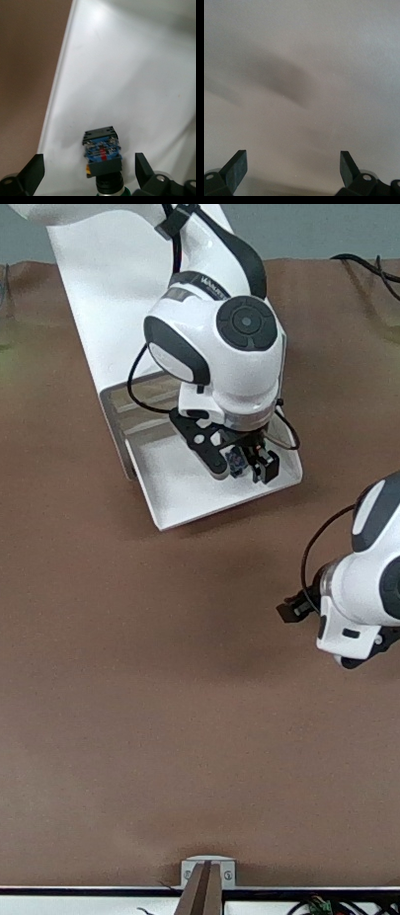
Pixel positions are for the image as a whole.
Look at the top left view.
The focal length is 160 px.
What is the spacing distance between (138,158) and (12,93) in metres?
0.156

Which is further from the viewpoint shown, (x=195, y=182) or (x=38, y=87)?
(x=38, y=87)

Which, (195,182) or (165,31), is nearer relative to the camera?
(195,182)

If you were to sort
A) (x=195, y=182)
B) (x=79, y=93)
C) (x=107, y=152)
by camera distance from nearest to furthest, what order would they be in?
(x=195, y=182) → (x=107, y=152) → (x=79, y=93)

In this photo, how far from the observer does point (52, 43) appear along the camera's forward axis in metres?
0.176

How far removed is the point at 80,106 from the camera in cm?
18.0

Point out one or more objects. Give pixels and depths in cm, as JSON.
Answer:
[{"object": "button", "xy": [103, 157], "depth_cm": 15.1}]

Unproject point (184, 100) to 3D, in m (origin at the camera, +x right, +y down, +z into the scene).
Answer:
(0.099, 0.003, 0.178)

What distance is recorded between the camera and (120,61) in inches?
6.79

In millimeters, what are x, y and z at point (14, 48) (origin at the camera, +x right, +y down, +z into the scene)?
(-94, -56, 178)

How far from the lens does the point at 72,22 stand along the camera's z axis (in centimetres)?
16.6

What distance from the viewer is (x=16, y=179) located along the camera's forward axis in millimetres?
107

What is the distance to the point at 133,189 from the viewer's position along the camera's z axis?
193 mm

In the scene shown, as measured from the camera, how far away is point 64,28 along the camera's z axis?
0.570ft

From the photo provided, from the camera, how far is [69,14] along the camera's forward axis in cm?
17.1

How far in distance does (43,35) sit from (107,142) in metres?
0.135

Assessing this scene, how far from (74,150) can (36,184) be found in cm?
6.2

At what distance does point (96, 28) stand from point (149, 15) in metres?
0.057
